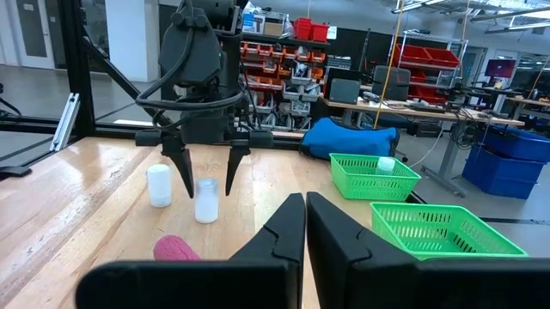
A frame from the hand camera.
Determine whether the surface at (430,194) is located at a distance greater than 1.1 m from the camera.
Answer:
Yes.
Determine whether the surface at (96,131) is located at a distance greater than 1.6 m from the camera.
Answer:
No.
Determine whether the surface at (410,162) is located at a distance greater than 2 m from the camera.
Answer:
Yes.
